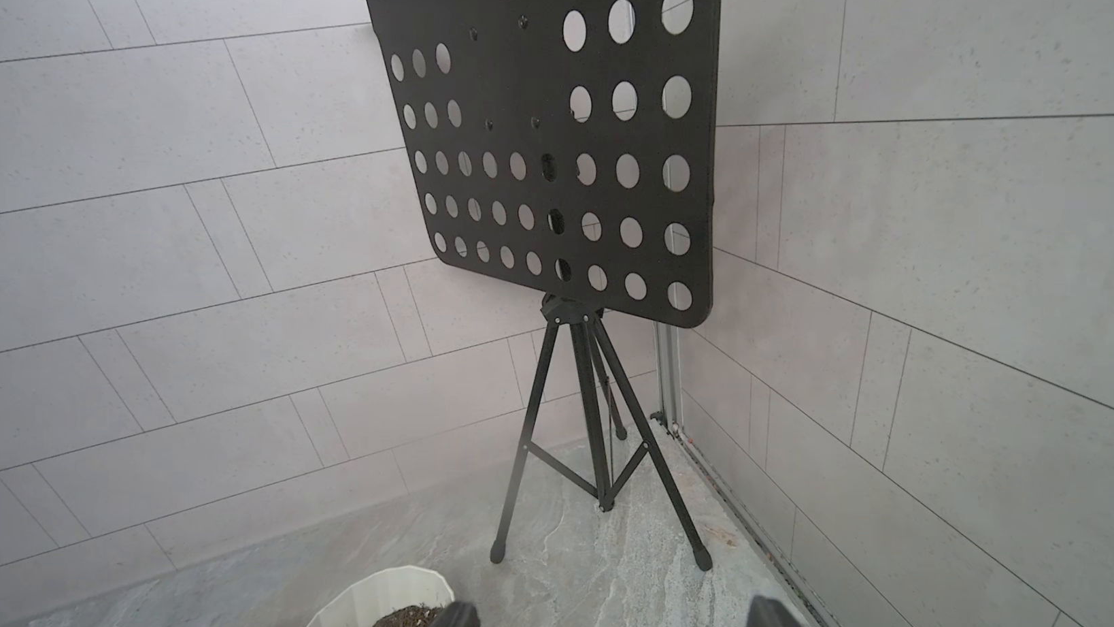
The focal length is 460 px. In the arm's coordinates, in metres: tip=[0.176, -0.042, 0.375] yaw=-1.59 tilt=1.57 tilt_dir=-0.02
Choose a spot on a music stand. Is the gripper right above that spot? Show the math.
Music stand: at (555, 100)
Where the gripper would land: below the picture
Offset right in the picture ~ -0.034 m
Offset up in the picture ~ 0.350 m
Picture right, in the arm's axes = (cos(yaw), sin(yaw)) = (cos(-1.59), sin(-1.59)) = (-0.019, -1.000)
Picture up, in the arm's axes = (-sin(yaw), cos(yaw)) = (1.000, -0.019)
Move = offset right * picture right + offset up * picture up = -0.034 * (-0.019, -1.000) + 0.350 * (1.000, -0.019) = (0.351, 0.027) m
Target = tip + move = (0.176, -0.042) + (0.351, 0.027) = (0.527, -0.015) m
Length of the move = sqrt(0.351**2 + 0.027**2) = 0.352 m
Lined up (within 0.02 m)? 0.352 >= 0.02, so no
